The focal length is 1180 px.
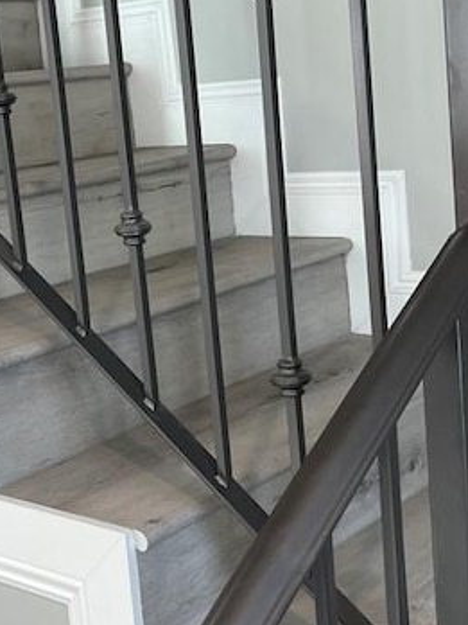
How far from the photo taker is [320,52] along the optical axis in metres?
2.40

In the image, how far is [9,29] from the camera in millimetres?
2691

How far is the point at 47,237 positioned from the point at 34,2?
98 centimetres

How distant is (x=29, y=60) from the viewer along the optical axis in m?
2.72

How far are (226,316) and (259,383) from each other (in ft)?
0.44

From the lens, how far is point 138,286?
156 cm

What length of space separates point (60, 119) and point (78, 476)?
1.73ft

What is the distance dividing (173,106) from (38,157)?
40 cm

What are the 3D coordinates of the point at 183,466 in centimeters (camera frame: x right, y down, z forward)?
(-8, 23, 177)

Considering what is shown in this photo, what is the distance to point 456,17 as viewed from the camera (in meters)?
1.18

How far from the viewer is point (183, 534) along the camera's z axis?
162 cm

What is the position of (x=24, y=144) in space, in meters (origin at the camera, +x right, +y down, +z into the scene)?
(-0.43, -0.34, 2.35)

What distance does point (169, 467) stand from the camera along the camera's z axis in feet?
5.82

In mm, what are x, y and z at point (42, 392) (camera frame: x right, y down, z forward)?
(-285, 118, 1746)

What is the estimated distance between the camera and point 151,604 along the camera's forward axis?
1.58m

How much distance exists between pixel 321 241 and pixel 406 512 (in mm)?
630

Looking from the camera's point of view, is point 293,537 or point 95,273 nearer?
point 293,537

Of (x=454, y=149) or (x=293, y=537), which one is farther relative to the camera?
(x=454, y=149)

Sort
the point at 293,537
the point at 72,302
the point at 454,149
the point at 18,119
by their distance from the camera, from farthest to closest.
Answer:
the point at 18,119 > the point at 72,302 > the point at 454,149 > the point at 293,537

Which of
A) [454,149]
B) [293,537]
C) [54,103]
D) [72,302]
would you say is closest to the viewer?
[293,537]

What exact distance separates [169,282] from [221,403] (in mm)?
587

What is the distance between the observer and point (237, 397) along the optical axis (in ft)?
6.80
